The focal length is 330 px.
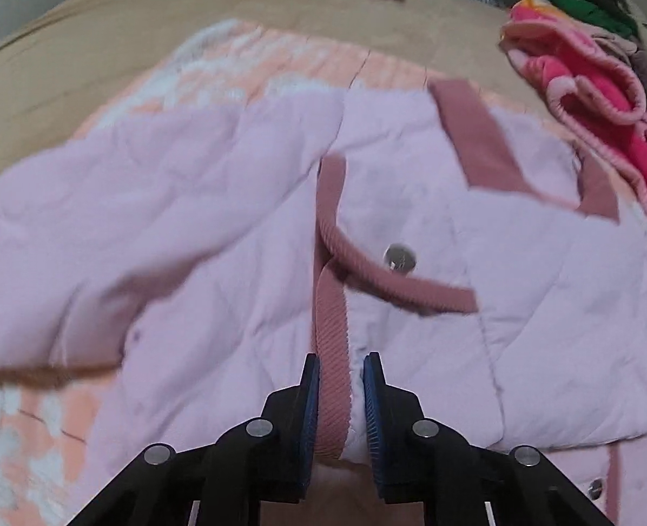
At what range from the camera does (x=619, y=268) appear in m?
0.17

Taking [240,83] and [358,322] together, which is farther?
[240,83]

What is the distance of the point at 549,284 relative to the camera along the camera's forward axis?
6.01 inches

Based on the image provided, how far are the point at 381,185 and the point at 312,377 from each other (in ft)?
0.35

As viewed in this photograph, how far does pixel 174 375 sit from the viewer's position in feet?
0.40

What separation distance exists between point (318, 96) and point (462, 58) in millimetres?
391

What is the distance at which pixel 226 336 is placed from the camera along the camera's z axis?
0.14 meters

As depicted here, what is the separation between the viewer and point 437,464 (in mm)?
60

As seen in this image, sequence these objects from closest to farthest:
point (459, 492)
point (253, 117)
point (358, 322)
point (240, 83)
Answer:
point (459, 492), point (358, 322), point (253, 117), point (240, 83)

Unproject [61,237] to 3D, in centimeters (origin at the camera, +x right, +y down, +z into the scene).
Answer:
(-14.0, -1.6, 13.7)

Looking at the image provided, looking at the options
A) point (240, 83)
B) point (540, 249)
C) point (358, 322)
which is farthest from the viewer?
point (240, 83)

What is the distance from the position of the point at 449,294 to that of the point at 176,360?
0.400 ft

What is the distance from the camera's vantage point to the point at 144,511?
45 millimetres

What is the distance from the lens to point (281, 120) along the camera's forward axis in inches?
8.58

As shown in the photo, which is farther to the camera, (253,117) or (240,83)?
(240,83)

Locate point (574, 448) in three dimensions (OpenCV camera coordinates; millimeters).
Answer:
(138, 100, 123)

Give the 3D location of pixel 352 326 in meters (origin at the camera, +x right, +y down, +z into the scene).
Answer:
(0.012, 0.025, 0.133)

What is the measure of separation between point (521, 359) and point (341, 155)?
0.489 ft

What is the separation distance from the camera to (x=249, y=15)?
0.44 m

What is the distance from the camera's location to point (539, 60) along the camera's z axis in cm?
43.1

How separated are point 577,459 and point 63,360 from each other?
0.27 m

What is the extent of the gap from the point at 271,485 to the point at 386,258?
0.11 meters

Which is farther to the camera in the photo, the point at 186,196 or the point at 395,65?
the point at 395,65
